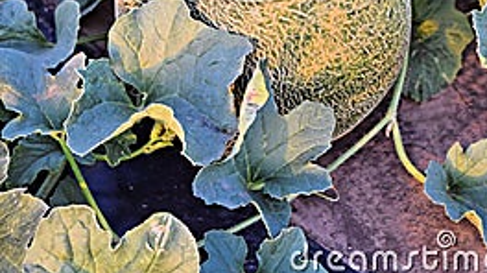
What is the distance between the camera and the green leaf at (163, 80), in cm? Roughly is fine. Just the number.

98

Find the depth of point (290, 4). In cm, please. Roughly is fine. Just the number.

99

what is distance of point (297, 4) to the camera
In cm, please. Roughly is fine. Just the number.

99

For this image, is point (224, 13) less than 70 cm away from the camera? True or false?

false

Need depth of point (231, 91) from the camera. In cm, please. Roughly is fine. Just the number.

100

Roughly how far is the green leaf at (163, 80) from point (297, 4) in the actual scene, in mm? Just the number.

83

